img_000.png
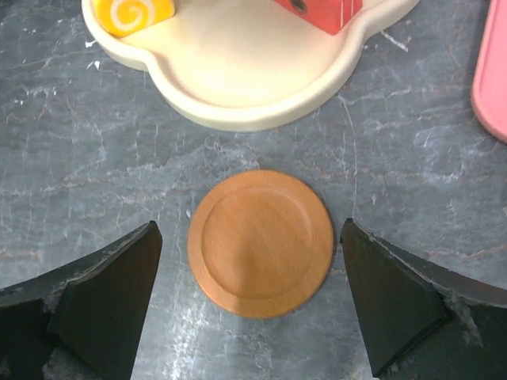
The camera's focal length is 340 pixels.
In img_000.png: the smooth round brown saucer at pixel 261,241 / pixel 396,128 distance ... 0.113 m
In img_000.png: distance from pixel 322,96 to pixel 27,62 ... 0.260 m
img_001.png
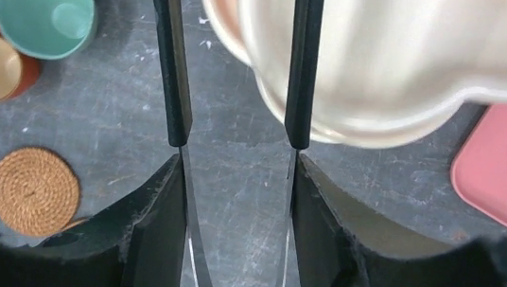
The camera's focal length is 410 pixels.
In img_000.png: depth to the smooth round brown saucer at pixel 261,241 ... 0.208 m
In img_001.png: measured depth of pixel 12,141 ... 0.440 m
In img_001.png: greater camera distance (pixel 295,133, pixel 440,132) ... pixel 440,132
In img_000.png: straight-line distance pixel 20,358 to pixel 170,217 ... 0.170 m
